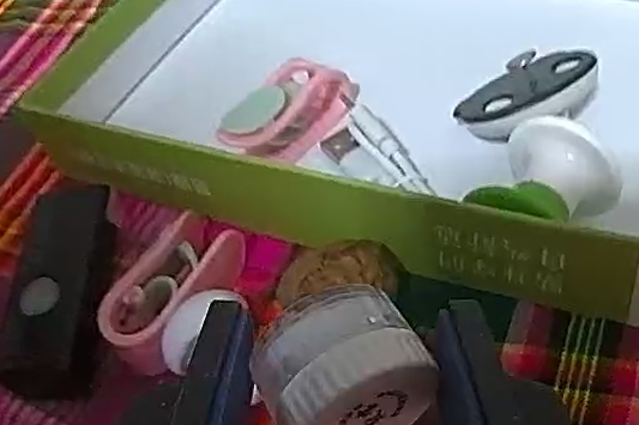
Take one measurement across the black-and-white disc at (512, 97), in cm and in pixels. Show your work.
True size ≈ 4.7 cm
Edges: (454, 119), (598, 66)
Size in the image = √((598 − 454)² + (119 − 66)²) = 153 px
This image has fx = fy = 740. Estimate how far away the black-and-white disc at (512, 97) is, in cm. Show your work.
Depth = focal length × true size ÷ size in the image = 740 × 4.7 ÷ 153 = 22.7 cm
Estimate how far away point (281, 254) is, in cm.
21.4
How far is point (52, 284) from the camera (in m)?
0.195
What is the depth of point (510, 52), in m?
0.262
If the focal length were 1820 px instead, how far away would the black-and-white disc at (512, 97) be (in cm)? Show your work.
Depth = focal length × true size ÷ size in the image = 1820 × 4.7 ÷ 153 = 55.9 cm
